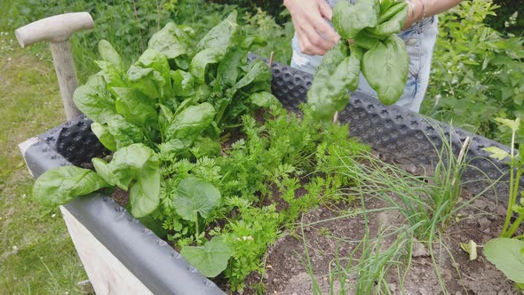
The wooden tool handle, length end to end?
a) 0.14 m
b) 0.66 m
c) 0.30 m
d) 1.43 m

a)

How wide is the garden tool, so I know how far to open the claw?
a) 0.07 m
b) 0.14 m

b)

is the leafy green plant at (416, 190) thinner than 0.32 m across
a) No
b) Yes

b)

